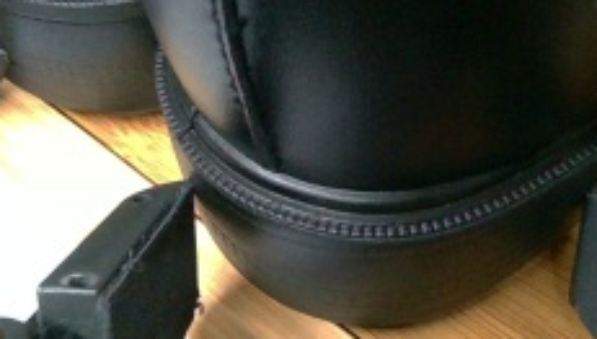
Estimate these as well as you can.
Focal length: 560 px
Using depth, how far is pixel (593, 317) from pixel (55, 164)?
120 mm
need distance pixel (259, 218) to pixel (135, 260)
17 mm
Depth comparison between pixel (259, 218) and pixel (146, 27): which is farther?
pixel (146, 27)
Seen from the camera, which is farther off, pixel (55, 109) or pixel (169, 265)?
pixel (55, 109)
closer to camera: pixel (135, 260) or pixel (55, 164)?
pixel (135, 260)
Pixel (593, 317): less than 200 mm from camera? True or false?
true
